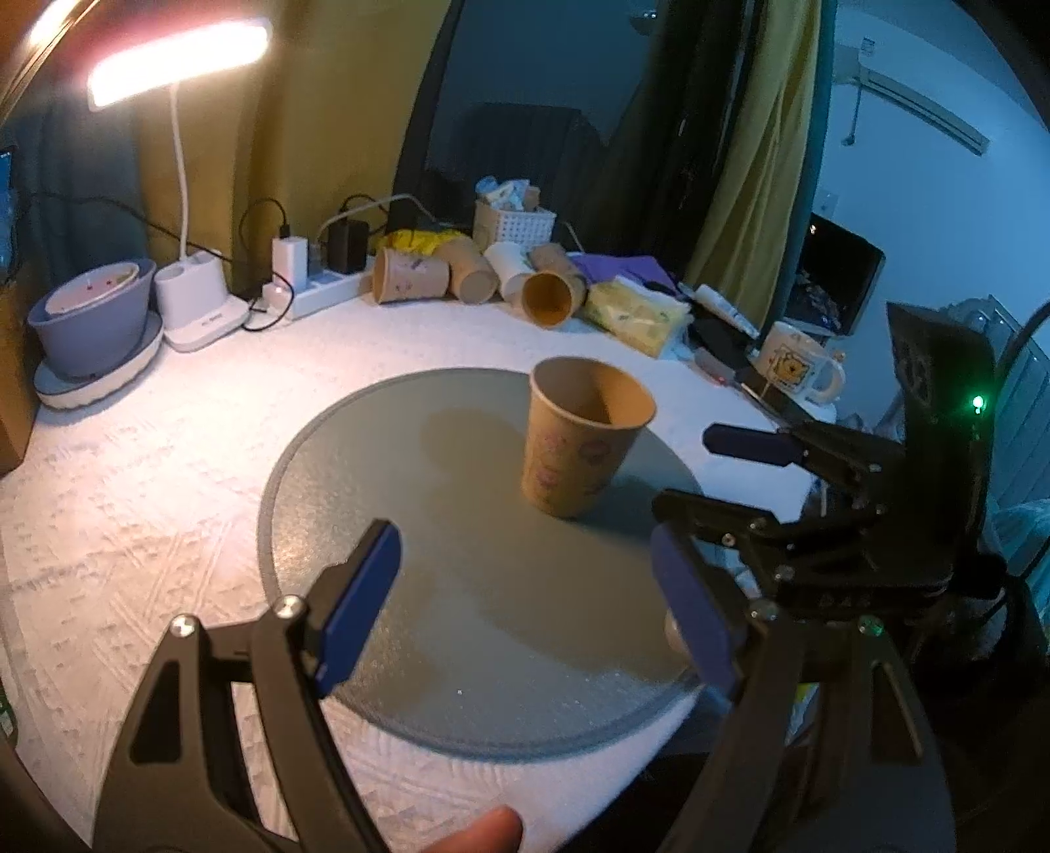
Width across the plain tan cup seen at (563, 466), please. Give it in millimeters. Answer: 61 mm
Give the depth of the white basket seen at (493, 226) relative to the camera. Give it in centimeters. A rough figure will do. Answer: 53 cm
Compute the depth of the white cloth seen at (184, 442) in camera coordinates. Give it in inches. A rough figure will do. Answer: 9 in
